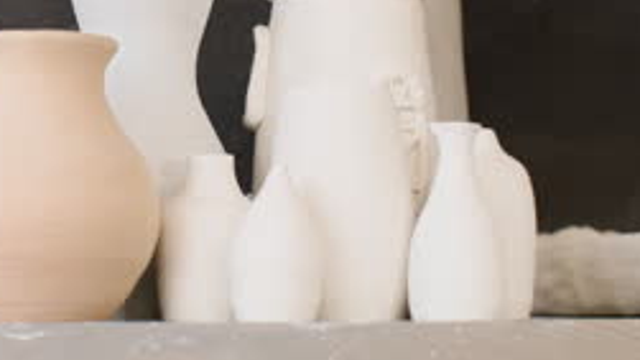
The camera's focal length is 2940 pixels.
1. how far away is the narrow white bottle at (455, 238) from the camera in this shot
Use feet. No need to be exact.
6
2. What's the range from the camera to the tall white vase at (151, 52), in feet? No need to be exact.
6
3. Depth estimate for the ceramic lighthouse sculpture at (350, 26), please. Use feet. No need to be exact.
6
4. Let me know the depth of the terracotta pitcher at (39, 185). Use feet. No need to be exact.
6
